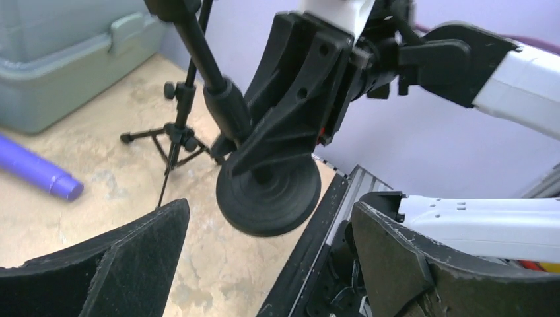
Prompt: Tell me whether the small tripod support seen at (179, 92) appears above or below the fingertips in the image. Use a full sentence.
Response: In the image, the small tripod support seen at (179, 92) is above the fingertips.

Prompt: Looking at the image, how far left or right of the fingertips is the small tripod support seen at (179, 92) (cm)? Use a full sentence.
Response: The left/right gap between the gripper fingers and the small tripod support seen at (179, 92) measures 12.0 centimeters to the left.

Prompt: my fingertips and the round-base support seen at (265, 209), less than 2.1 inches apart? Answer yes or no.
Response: no

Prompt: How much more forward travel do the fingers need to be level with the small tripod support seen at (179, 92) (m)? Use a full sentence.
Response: The approach-axis offset between the TCP and the small tripod support seen at (179, 92) is 0.214 meters.

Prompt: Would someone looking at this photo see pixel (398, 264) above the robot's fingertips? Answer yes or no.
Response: No.

